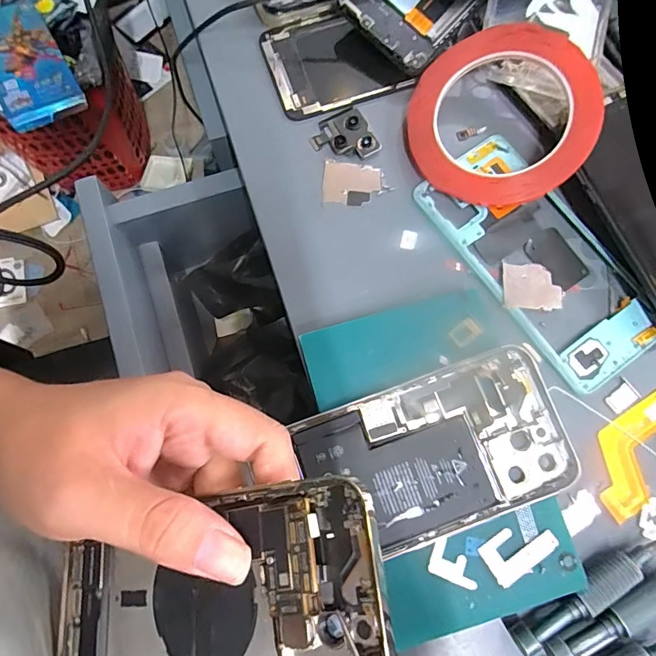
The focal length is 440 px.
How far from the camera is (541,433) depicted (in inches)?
9.19

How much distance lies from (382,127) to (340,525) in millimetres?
244

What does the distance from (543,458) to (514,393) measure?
37 millimetres

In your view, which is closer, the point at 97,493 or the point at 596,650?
the point at 97,493

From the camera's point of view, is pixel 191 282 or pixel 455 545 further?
pixel 191 282

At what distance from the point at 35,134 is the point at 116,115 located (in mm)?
154

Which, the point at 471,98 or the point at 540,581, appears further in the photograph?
the point at 471,98

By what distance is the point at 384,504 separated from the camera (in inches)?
8.76

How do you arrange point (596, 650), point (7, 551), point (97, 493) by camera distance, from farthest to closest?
point (596, 650) → point (7, 551) → point (97, 493)

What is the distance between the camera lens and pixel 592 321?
0.868 feet

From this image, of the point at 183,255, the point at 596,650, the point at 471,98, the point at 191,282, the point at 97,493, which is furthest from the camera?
the point at 183,255

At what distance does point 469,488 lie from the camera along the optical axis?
8.82 inches

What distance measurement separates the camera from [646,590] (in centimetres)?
22.9

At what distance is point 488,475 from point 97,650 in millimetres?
198

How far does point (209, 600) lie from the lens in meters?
0.175

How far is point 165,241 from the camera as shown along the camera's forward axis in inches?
15.50

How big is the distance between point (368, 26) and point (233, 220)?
190 millimetres

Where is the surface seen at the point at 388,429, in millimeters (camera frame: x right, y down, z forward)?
(32, 54, 231)

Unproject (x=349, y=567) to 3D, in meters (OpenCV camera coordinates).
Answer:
(0.007, 0.084, 0.154)

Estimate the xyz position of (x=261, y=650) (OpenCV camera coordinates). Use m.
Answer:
(-0.025, 0.119, 0.162)

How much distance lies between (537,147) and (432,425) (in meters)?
0.199

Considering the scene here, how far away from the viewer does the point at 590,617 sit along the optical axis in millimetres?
221

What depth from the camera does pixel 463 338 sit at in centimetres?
24.7
